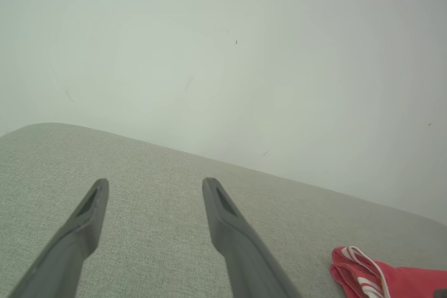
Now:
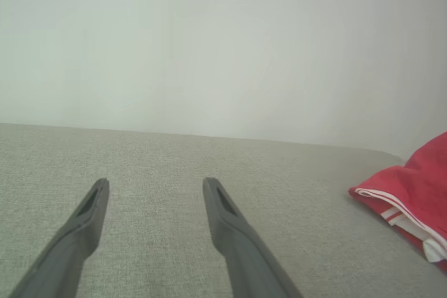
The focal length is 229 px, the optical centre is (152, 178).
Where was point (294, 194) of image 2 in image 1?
[339, 230]
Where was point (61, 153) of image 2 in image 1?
[170, 165]
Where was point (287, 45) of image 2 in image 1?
[353, 113]
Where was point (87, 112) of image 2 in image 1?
[174, 138]
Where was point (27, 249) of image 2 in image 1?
[163, 215]
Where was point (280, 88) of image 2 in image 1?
[342, 147]
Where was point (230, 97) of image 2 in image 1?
[295, 147]
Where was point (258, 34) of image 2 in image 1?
[328, 100]
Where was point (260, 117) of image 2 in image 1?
[320, 169]
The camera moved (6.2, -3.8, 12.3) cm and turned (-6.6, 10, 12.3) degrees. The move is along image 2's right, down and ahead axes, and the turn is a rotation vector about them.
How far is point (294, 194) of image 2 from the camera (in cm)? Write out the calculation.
Match in image 1: (339, 230)
Lens distortion: too large to triangulate
Estimated depth ≈ 26.9 cm
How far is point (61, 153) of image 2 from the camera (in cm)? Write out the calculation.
Match in image 1: (170, 165)
Lens distortion: small
With the camera's turn undone = (170, 165) rotated by (6.6, -10, -12.3) degrees = (124, 139)
Shift in x = 124 − 61 = 63 px
Pixels from centre = 124 − 152 = -28 px
Depth = (focal length × move right − pixels from centre × move ahead) / shift = (229 × 6.2 − (-28) × 12.3) / 63 = (1419.8 − (-344.4)) / 63 = 1764.2 / 63 = 28.0 cm
